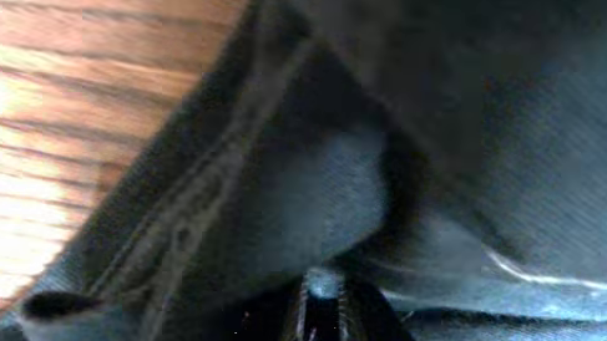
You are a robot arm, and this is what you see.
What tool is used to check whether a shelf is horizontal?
A spirit level
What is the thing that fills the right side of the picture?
Dark blue fabric
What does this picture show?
It shows a close-up of crumpled dark blue fabric with stitched seams, lying on a wood-grain surface.
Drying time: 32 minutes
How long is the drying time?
The drying time is 32 minutes.
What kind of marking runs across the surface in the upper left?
It has dark wood-grain lines running across it.
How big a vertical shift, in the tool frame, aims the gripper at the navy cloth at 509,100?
Up 48 mm
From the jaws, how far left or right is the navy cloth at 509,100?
Right 32 mm
